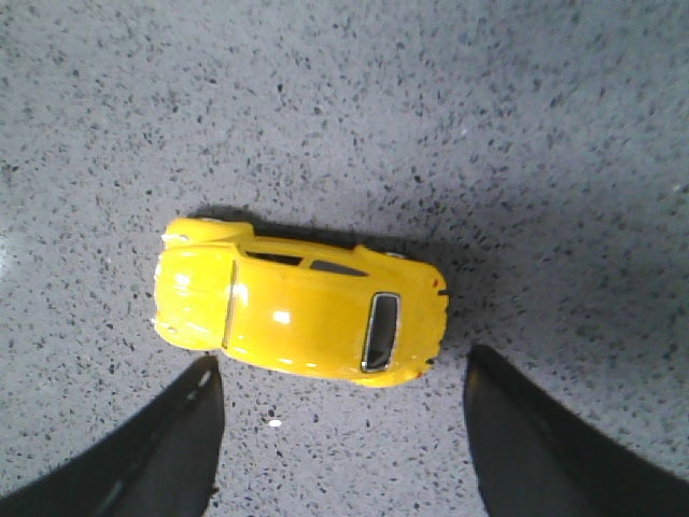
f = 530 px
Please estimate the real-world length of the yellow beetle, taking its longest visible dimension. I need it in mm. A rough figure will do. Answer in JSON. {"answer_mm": 101}
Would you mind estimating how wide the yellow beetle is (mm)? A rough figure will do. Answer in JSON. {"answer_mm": 45}
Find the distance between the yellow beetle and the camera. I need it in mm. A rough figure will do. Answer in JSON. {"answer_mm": 168}
